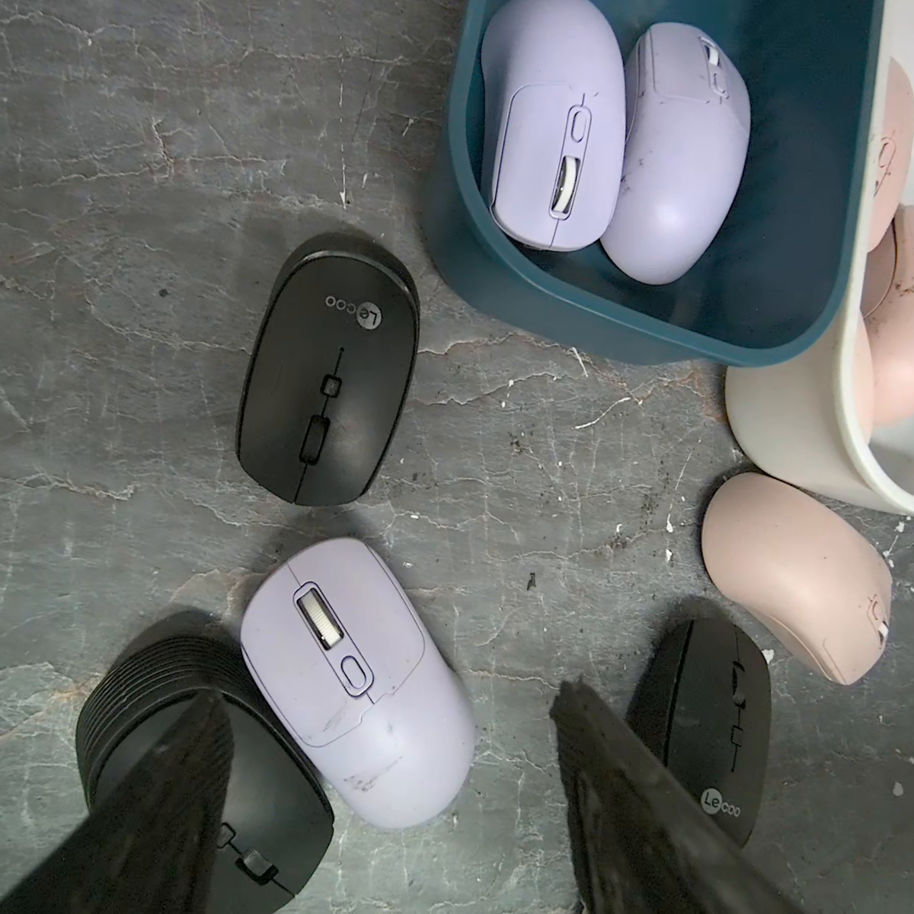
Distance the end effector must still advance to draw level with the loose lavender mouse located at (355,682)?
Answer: 5.7 centimeters
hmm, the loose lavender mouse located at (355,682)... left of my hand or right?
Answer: left
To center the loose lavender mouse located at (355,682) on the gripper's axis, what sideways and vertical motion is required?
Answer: 1.3 centimeters to the left, then 5.9 centimeters down
